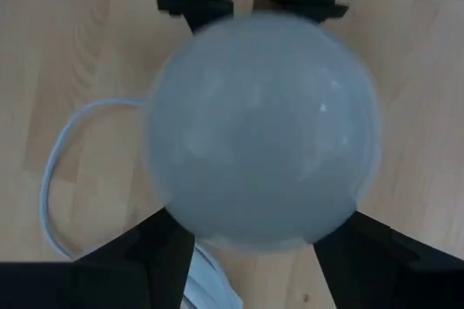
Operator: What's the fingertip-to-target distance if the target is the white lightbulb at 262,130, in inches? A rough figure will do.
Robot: Approximately 2 inches
